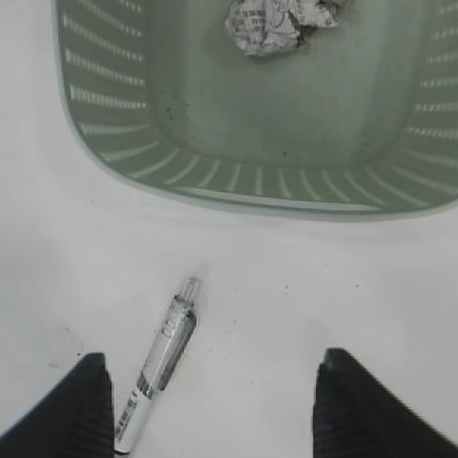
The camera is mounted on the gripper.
(1) left/right distance from the fingertips to the pen at (180, 321)
Solution: 12 millimeters left
(2) The paper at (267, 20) sits on which side of the fingers, left or right?
(1) right
(2) left
Solution: (1)
(3) Determine the axial distance between the fingertips and the paper.
(1) 95 millimeters
(2) 161 millimeters
Solution: (2)
(4) how far ahead of the gripper tips is the pen at (180, 321) along its axis
(1) 219 millimeters
(2) 139 millimeters
Solution: (2)
